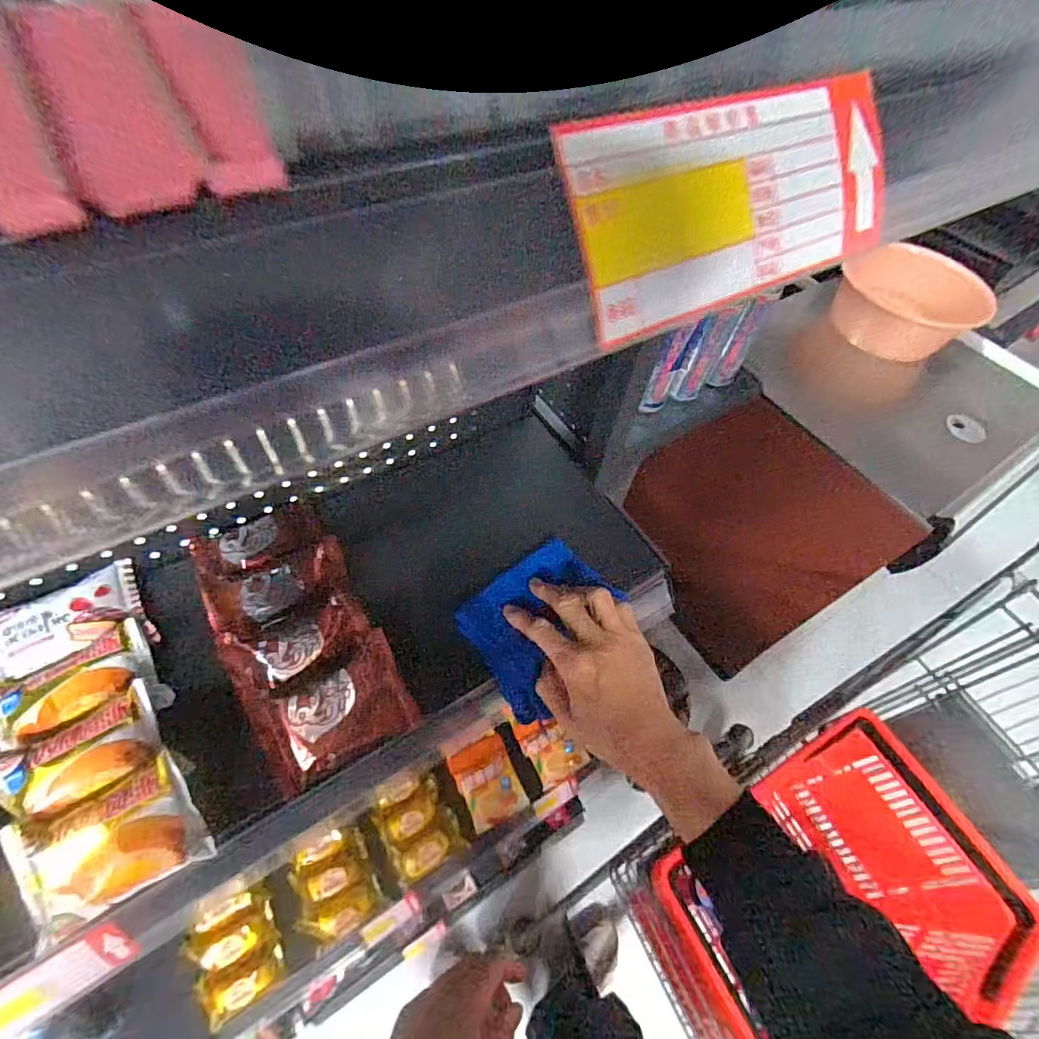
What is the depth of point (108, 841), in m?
0.30
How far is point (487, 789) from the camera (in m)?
0.84
